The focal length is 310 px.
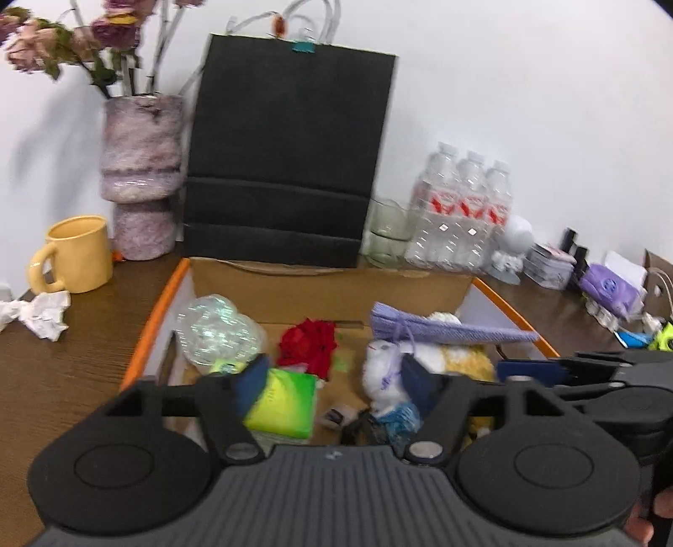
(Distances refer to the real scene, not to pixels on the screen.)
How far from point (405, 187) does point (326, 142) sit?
214mm

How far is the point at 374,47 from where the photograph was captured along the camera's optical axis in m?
0.41

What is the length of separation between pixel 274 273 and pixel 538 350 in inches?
10.64

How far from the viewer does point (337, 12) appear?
0.37 meters

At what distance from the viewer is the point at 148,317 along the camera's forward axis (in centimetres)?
30.2

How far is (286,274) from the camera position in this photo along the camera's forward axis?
30.8cm

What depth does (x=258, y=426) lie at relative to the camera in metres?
0.15

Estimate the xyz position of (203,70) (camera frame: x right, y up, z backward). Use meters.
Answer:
(-0.167, 0.269, -0.307)

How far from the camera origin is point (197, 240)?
401 millimetres

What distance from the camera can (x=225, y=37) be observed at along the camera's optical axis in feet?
0.96

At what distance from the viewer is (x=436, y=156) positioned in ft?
1.61

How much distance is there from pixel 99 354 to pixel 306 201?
0.31 metres

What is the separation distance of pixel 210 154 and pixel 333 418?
0.34 m

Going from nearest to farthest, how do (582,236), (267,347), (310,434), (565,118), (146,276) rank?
1. (310,434)
2. (267,347)
3. (146,276)
4. (565,118)
5. (582,236)

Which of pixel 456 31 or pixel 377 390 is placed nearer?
pixel 377 390

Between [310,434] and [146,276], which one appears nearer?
[310,434]

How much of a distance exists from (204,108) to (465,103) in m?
0.44

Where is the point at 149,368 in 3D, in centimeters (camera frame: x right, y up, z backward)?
(-11.6, -5.3, -16.7)

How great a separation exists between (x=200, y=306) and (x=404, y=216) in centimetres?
39.5

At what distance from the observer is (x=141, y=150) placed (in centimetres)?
32.5

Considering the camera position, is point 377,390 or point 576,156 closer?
point 377,390

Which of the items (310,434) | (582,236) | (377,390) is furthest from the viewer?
(582,236)

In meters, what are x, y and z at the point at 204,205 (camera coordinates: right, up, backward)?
(-0.174, 0.102, -0.384)
